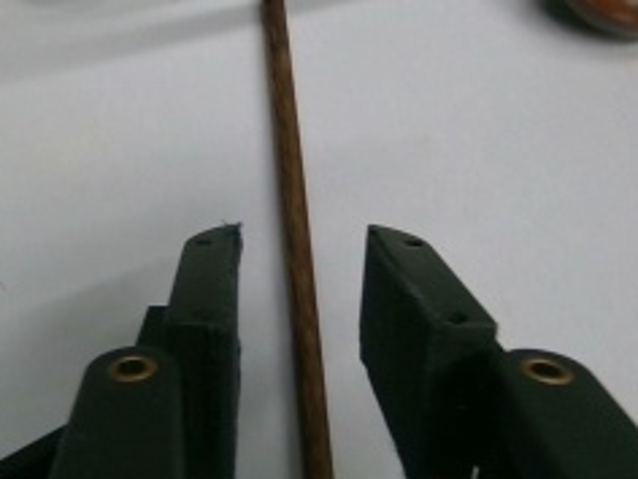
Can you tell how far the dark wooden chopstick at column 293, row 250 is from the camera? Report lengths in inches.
5.7
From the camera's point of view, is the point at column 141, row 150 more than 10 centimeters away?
Yep.
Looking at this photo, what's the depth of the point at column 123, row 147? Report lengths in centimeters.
14.9
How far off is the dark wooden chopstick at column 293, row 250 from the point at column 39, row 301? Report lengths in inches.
2.4
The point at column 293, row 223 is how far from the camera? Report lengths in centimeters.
15.0
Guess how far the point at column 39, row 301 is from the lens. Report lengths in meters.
0.123
